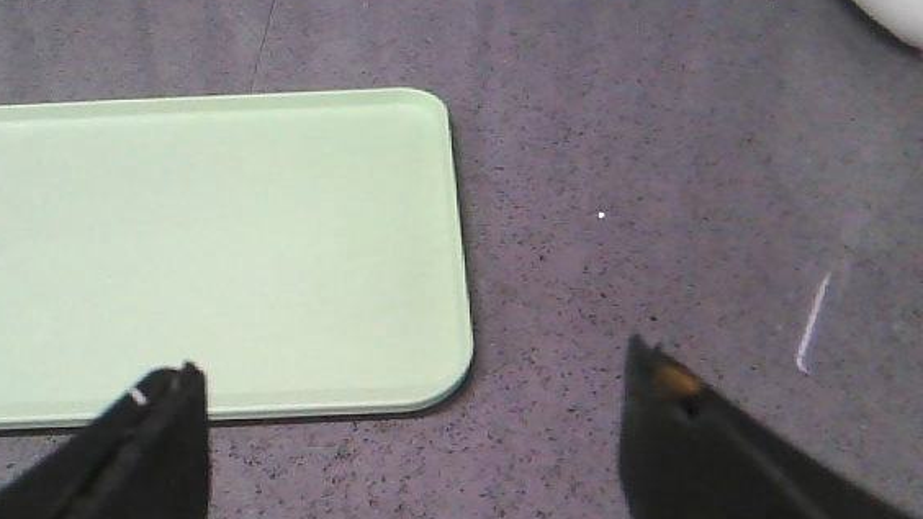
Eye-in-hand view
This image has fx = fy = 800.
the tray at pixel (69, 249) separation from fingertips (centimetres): 39.0
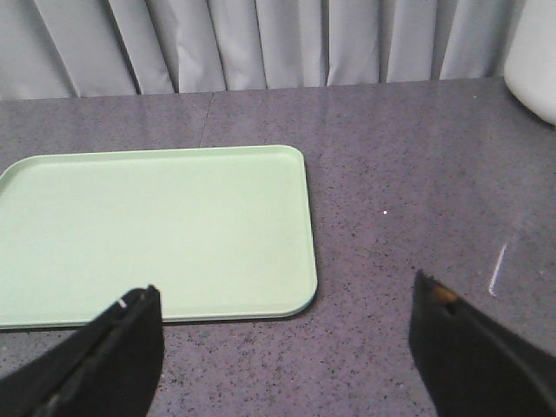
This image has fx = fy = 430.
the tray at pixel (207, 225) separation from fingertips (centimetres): 35.1
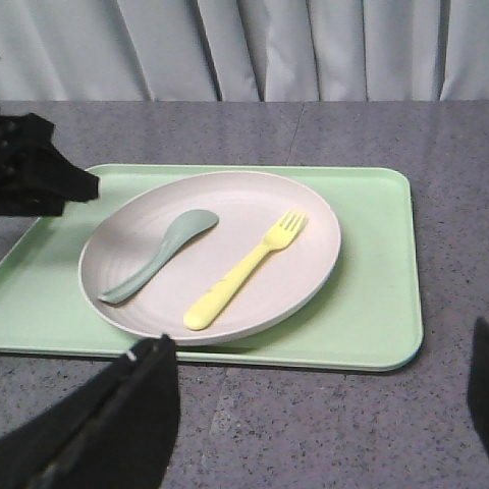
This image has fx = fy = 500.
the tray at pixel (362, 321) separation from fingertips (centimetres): 28.8
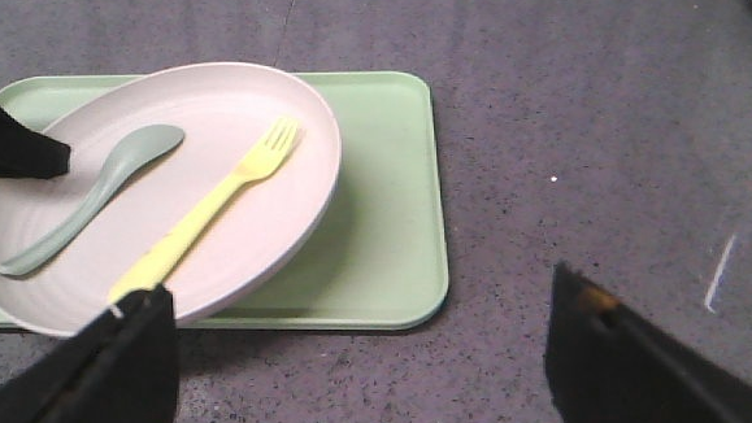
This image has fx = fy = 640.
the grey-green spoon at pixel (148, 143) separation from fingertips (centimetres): 40.0
